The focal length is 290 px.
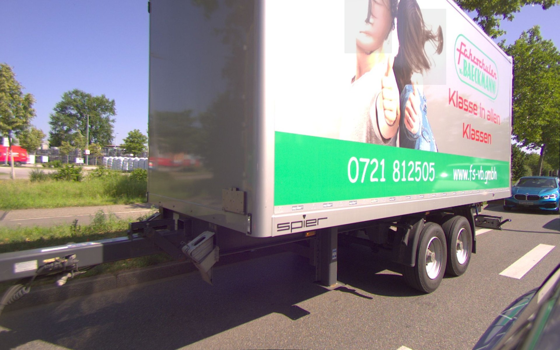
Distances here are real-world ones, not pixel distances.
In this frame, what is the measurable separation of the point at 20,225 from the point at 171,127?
17.8 feet

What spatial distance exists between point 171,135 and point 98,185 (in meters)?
10.5

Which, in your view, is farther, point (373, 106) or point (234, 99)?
point (373, 106)

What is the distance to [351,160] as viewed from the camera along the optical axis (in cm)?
243

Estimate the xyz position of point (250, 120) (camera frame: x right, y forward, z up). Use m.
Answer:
(-0.18, 2.04, 0.34)

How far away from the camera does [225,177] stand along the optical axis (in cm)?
234

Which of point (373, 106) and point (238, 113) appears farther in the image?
point (373, 106)

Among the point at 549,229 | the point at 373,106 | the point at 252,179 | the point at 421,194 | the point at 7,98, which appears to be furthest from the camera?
the point at 7,98

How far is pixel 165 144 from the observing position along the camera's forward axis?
3461 millimetres

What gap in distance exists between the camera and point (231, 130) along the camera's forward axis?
2.27 meters

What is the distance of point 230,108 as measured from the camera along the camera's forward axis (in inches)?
88.6

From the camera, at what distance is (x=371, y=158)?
262 cm

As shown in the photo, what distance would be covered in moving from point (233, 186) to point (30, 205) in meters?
10.4

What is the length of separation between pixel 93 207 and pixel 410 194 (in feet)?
33.8

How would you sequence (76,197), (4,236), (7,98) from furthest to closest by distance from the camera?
1. (7,98)
2. (76,197)
3. (4,236)

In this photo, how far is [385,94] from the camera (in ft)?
9.08

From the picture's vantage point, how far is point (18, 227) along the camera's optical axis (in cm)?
606

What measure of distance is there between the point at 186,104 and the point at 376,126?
189 cm

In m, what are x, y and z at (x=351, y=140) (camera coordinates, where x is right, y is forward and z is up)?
(0.63, 2.42, 0.25)

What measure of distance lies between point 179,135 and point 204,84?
693mm

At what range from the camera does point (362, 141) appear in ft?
8.38

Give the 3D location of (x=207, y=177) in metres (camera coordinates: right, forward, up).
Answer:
(-0.61, 2.57, -0.05)

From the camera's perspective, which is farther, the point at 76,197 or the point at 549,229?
the point at 76,197
